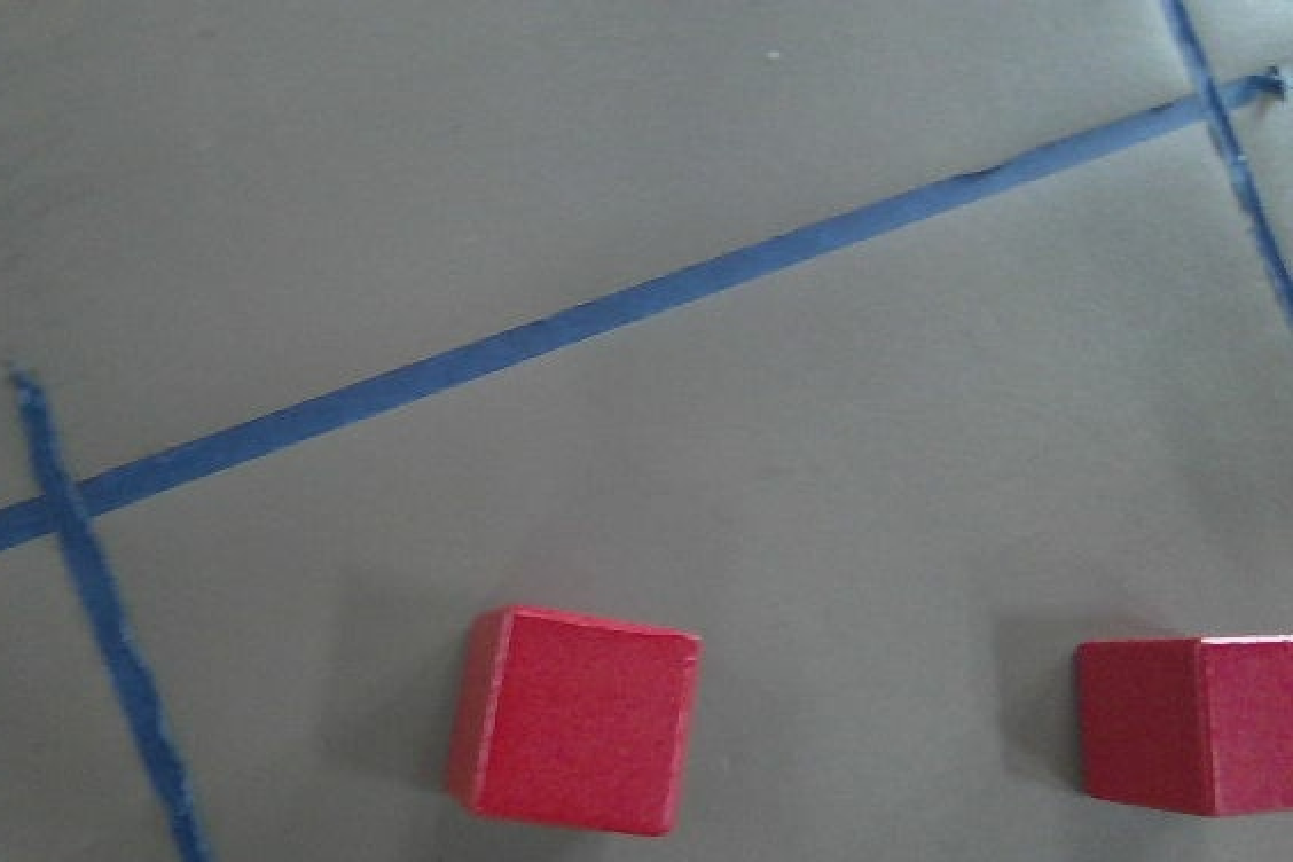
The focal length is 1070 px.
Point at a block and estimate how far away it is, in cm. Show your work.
Location: (571, 723)
Endpoints: (557, 824), (587, 615)
Size in pixels = sqrt((587 - 557)^2 + (824 - 615)^2) = 211 px
Physical size: about 5.0 cm
Depth = focal length * physical size / size in pixels = 1070 * 5.0 / 211 = 25.4 cm
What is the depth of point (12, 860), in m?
0.265
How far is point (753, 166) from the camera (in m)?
0.335
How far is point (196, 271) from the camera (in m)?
0.291
